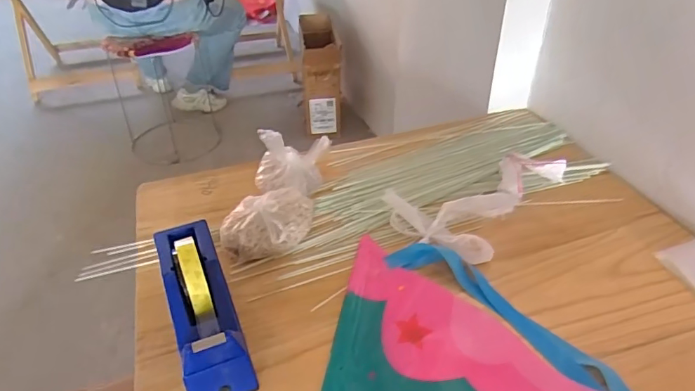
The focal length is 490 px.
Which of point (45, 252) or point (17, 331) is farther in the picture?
point (45, 252)

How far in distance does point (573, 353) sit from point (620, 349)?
8.1cm

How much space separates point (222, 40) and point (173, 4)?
0.389 metres

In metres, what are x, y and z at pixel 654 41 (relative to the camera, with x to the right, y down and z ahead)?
(0.492, -0.246, 0.779)

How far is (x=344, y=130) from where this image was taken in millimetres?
2176

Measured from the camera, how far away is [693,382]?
21.56 inches

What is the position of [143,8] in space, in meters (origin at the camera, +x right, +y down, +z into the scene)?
(-0.660, -0.605, 1.575)

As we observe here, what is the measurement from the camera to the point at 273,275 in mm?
682

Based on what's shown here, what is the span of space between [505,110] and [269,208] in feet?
1.891

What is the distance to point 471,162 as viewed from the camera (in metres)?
0.874

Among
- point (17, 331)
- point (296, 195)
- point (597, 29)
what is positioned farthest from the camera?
point (17, 331)

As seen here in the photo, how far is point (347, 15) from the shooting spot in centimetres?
206.9

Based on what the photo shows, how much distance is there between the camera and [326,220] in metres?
0.753

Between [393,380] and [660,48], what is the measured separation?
666 millimetres

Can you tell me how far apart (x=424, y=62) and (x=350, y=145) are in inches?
16.16

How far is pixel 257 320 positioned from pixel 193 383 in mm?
128

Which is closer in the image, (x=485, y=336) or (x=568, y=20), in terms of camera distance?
(x=485, y=336)

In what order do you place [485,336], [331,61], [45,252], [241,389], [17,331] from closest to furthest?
[241,389] < [485,336] < [17,331] < [45,252] < [331,61]

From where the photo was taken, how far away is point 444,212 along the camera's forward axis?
743 millimetres

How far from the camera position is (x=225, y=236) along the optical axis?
69.8 cm

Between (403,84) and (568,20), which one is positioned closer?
(568,20)

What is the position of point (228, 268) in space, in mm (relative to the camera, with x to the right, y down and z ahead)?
(-169, 104, 689)

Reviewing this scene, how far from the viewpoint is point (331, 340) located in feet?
1.943
